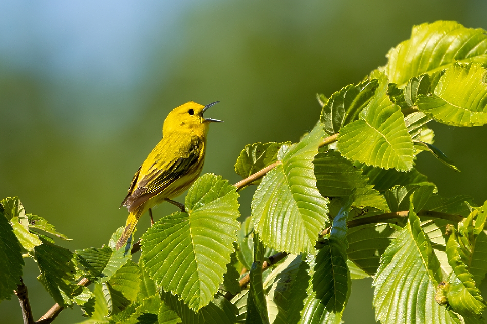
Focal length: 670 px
How wide does the hand have to open to take the green leaf at x=194, y=242?
(1) 54 millimeters (2) 30 millimeters
(1)
